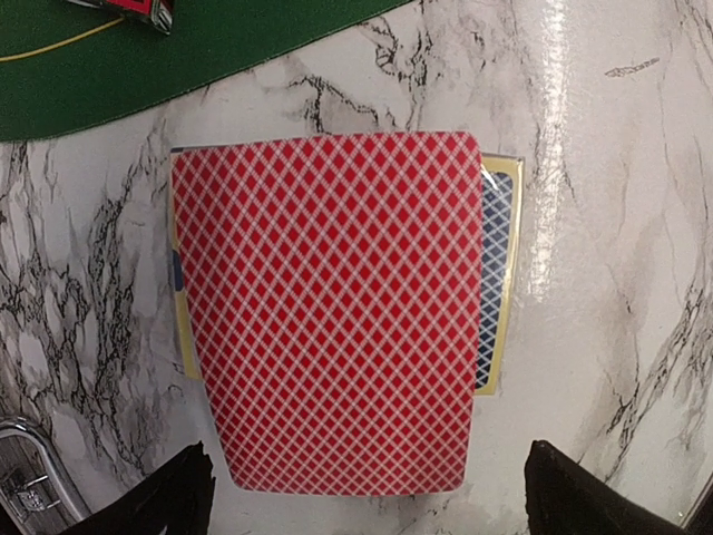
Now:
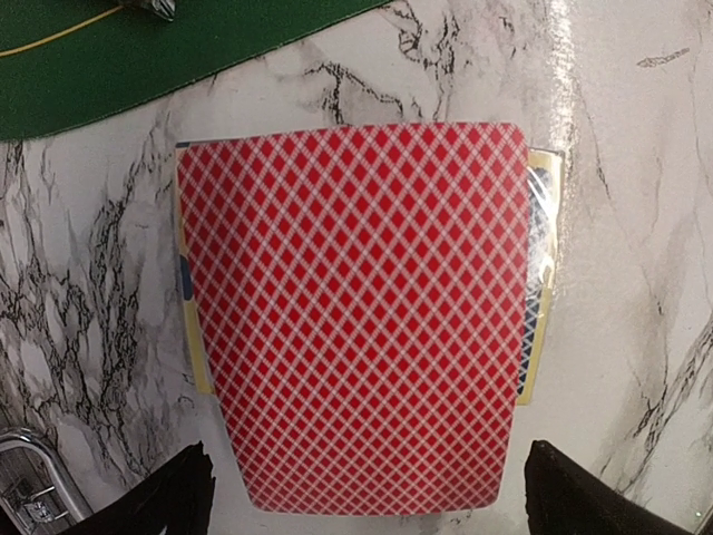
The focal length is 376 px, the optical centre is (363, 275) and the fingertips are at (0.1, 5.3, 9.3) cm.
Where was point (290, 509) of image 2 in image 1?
[268, 488]
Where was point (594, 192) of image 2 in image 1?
[559, 195]
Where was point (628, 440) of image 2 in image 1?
[602, 436]
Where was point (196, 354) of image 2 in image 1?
[185, 342]
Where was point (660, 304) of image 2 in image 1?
[628, 303]
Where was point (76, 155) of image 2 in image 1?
[78, 157]
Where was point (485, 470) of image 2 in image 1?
[449, 453]
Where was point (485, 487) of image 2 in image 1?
[450, 470]
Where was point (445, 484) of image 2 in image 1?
[412, 465]
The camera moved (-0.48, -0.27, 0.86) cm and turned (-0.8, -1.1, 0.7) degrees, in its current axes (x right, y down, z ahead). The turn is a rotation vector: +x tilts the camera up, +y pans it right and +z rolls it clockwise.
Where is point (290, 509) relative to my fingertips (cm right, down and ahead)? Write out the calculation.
Match in image 1: (268, 488)
Lens distortion: too large to triangulate
Depth: about 8.2 cm
Right of the camera: about -1.9 cm
Down from the camera: about 6.0 cm
Offset = (right, down, depth) - fingertips = (-1.9, 6.0, 8.2) - (0.1, 5.3, 9.3) = (-2.0, 0.7, -1.1) cm
Between the fingers? yes
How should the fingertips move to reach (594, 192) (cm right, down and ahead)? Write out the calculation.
Match in image 1: (559, 195)
Lens distortion: too large to triangulate
Depth: about 9.4 cm
Right of the camera: about 6.7 cm
Down from the camera: about -2.4 cm
Offset = (right, down, depth) - fingertips = (6.7, -2.4, 9.4) - (0.1, 5.3, 9.3) = (6.6, -7.7, 0.1) cm
Between the fingers? no
